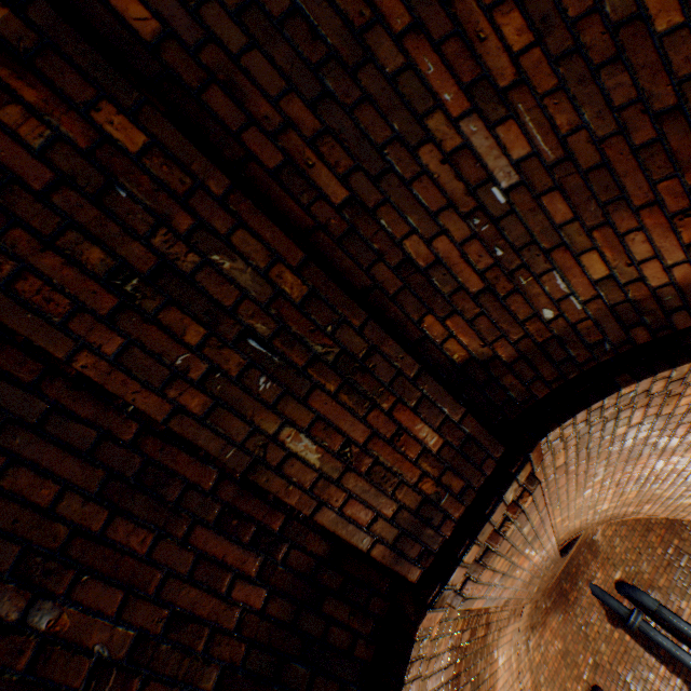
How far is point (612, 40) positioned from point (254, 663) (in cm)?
265

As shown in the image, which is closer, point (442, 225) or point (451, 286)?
point (442, 225)

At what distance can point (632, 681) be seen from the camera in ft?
22.8

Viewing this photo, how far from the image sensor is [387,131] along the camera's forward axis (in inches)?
52.9

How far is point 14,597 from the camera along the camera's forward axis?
104cm

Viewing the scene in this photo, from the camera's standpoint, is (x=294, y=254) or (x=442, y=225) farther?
(x=442, y=225)

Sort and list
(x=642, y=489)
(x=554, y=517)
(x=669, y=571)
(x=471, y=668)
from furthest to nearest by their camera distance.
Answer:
1. (x=669, y=571)
2. (x=642, y=489)
3. (x=554, y=517)
4. (x=471, y=668)

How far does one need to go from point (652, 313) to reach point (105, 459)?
97.7 inches

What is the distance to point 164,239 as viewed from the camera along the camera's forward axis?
1.16 m

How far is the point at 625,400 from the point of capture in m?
1.85

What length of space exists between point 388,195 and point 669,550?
37.4ft

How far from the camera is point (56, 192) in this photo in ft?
3.43

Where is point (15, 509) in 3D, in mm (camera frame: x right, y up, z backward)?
(-1027, -510, -1076)

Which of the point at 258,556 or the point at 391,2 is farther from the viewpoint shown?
the point at 258,556

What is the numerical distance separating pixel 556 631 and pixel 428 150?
9.45 metres

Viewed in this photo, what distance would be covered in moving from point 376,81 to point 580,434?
2.25 metres

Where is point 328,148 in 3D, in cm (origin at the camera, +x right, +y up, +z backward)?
(-6, 77, -134)

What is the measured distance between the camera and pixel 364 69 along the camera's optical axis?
1262 mm

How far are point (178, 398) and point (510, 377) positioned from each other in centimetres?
157

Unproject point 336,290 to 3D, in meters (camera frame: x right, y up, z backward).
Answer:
(-0.04, 0.22, -1.39)

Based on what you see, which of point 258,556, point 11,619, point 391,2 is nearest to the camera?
point 11,619

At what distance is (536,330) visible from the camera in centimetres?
174

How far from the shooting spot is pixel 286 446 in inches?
54.2
